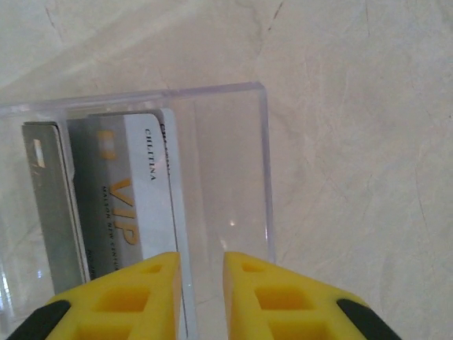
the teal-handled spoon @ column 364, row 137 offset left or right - Not visible.
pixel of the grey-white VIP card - column 119, row 190
